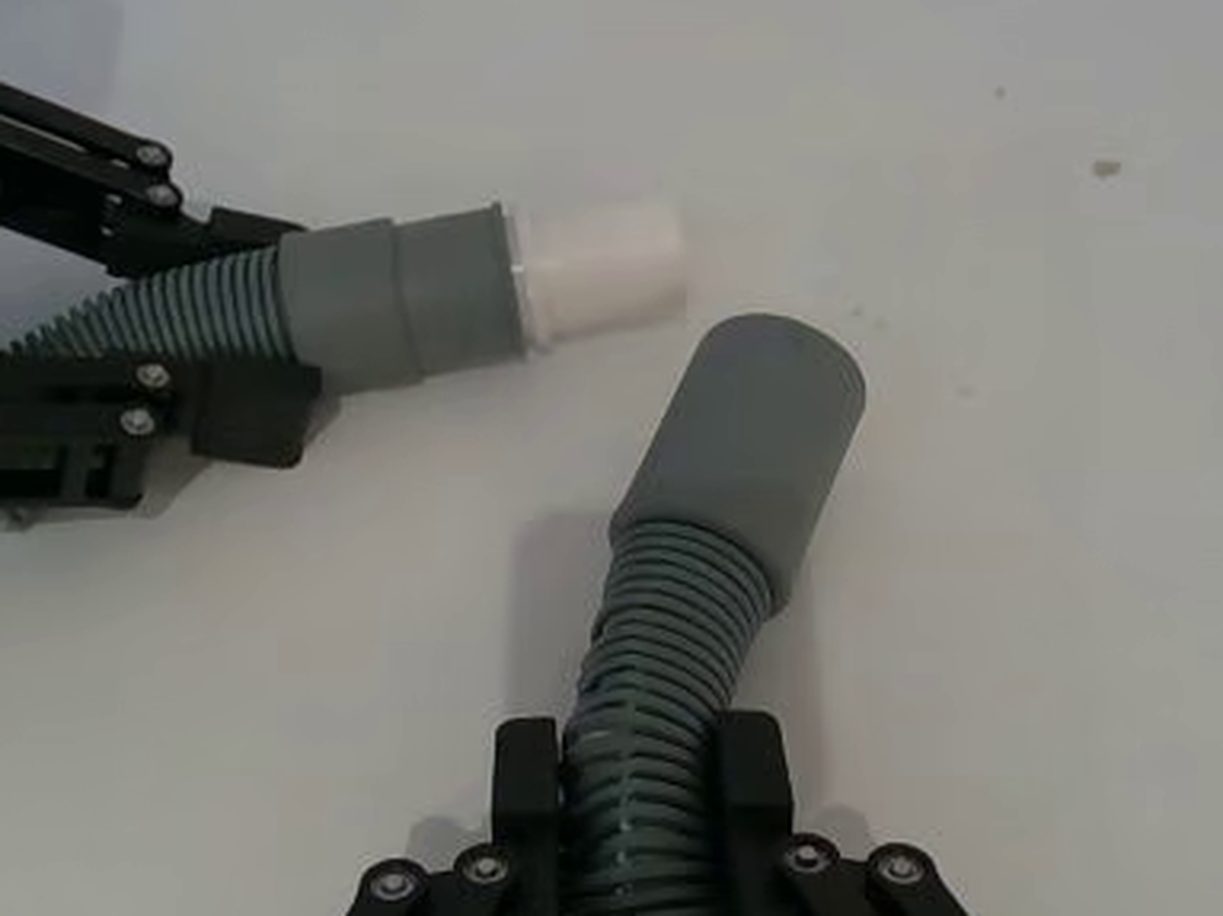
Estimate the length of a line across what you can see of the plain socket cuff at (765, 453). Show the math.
Actual span ≈ 2.6 cm
Endpoints: (667, 405), (831, 485)
Apparent span = √((831 − 667)² + (485 − 405)²) = 182 px
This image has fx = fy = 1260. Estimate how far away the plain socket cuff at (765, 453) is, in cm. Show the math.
Distance = focal length × actual span / apparent span = 1260 × 2.6 / 182 = 18.0 cm
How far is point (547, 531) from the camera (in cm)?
19.3
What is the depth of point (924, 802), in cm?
16.7
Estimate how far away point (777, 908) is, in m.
0.15
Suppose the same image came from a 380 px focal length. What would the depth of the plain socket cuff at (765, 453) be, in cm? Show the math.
Distance = focal length × actual span / apparent span = 380 × 2.6 / 182 = 5.4 cm
